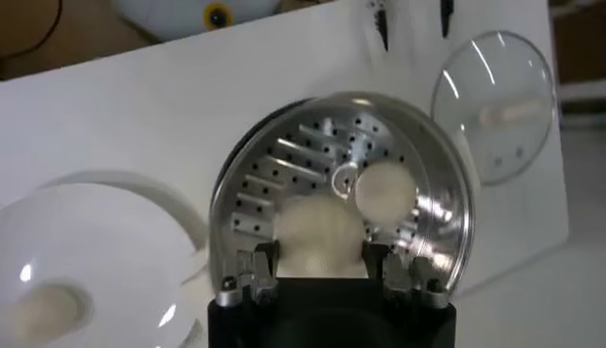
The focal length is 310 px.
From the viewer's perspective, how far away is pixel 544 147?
0.645 meters

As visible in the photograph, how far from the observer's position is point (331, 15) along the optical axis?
497 millimetres

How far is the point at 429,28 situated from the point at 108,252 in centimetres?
63.5

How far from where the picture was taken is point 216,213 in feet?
1.060

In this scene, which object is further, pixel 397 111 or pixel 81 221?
pixel 81 221

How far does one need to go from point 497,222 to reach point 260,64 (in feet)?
1.854

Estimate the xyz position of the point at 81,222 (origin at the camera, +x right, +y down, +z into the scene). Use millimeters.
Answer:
(-319, 67, 437)

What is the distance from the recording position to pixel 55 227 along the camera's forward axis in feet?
1.406

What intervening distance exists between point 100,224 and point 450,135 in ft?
1.982

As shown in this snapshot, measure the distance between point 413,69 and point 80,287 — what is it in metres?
0.637

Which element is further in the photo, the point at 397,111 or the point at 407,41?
the point at 407,41

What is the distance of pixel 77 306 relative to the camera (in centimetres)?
45.6

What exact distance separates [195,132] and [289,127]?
184 mm

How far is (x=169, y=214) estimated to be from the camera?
1.554 ft

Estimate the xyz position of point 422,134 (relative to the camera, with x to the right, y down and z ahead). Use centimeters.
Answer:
(13.3, -4.6, 35.3)

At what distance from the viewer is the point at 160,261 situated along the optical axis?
1.533 feet

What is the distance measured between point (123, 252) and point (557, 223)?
0.863 metres

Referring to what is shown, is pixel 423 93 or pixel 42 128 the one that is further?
pixel 423 93

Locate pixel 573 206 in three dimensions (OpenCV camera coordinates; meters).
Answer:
(0.676, 0.079, 0.778)

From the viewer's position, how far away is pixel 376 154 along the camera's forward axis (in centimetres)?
39.5

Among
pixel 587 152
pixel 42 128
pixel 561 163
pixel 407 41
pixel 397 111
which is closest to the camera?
pixel 397 111

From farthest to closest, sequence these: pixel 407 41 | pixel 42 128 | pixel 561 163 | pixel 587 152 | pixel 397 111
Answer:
pixel 587 152, pixel 561 163, pixel 407 41, pixel 42 128, pixel 397 111

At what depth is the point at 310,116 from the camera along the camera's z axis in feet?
1.197
